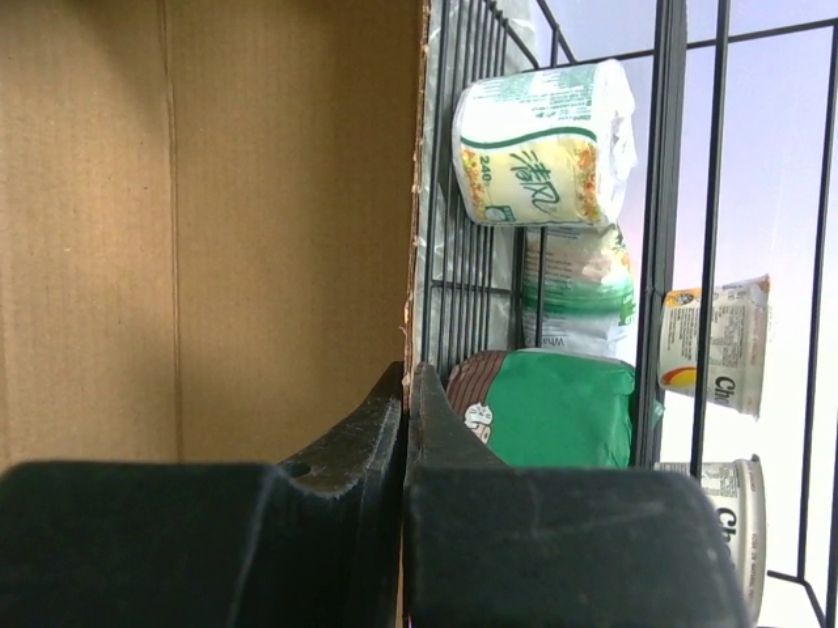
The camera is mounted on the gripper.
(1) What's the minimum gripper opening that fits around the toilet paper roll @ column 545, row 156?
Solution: approximately 11.9cm
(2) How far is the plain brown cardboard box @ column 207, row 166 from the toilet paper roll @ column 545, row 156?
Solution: approximately 20.6cm
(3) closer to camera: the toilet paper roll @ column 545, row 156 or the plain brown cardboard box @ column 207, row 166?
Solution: the plain brown cardboard box
